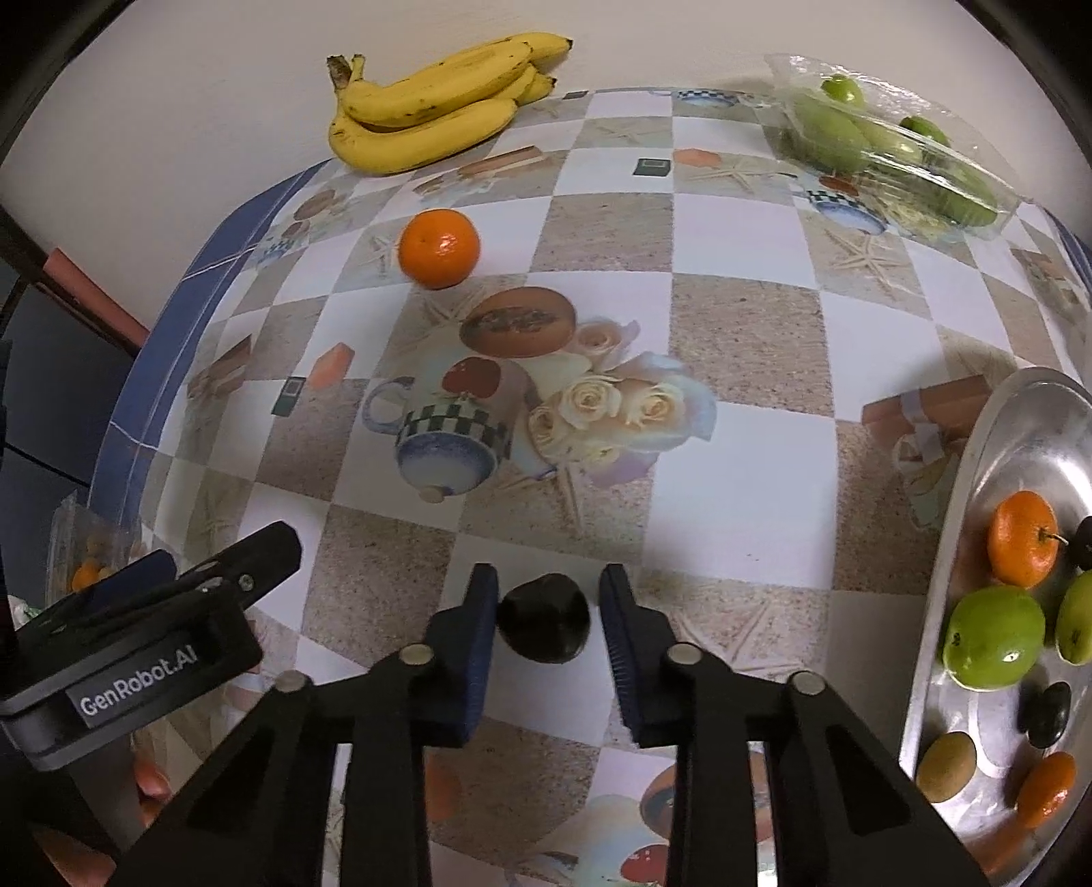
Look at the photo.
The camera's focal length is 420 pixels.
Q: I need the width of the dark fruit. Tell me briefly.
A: Somewhere near 2.7 cm.
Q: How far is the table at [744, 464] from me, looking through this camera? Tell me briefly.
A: That's 13.1 cm.
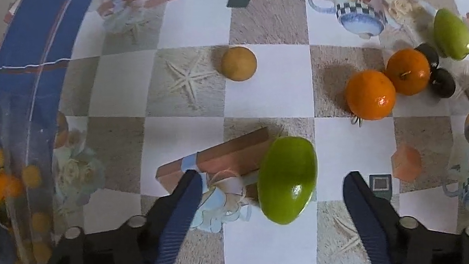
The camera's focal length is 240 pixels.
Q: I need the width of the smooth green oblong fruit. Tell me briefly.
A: Somewhere near 3.6 cm.
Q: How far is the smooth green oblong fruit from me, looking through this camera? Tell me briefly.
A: That's 13.4 cm.
